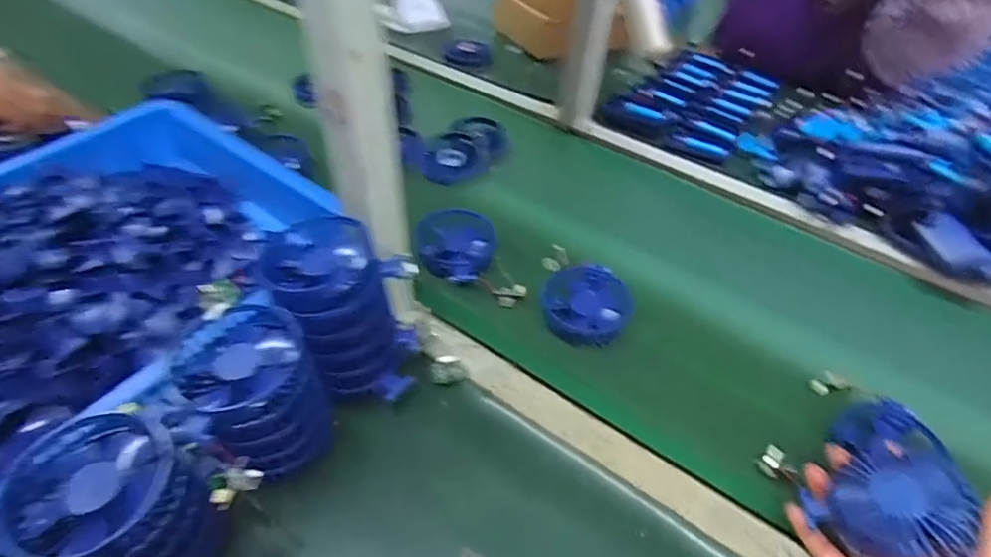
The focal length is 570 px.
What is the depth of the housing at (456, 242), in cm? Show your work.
Edges: (415, 245), (497, 245)
True size ~ 9.2 cm
Size in pixels = 497 - 415 = 82 px
Distance from the camera = focal length * true size / size in pixels = 570 * 9.2 / 82 = 64.0 cm
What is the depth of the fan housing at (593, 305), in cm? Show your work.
Edges: (541, 305), (634, 305)
True size ~ 9.6 cm
Size in pixels = 634 - 541 = 93 px
Distance from the camera = focal length * true size / size in pixels = 570 * 9.6 / 93 = 58.8 cm
